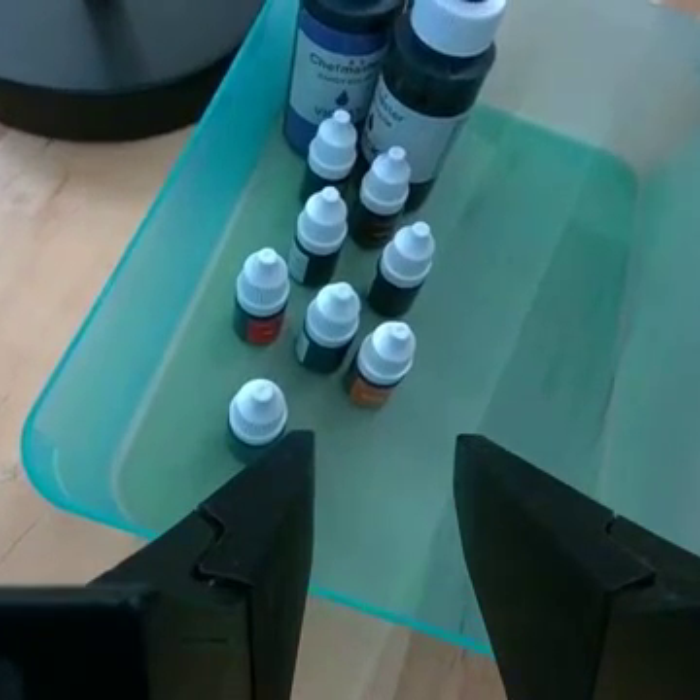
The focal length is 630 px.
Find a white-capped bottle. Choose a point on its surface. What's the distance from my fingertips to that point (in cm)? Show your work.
Where the fingertips would meet: at (396, 466), depth ≈ 11.0 cm
White-capped bottle: at (319, 240), depth ≈ 22.4 cm
Ahead = object depth − fingertip depth = 22.4 − 11.0 = 11.4 cm
Right of the fingertips ≈ -1.7 cm
Down from the fingertips ≈ -6.0 cm
Distance = √(ahead² + right² + down²) = √(11.4² + (-1.7)² + (-6.0)²) = 13.0 cm
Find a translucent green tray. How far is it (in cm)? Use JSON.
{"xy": [582, 314], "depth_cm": 26.8}
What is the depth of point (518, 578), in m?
0.080
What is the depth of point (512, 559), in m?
0.082
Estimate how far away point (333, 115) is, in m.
0.230
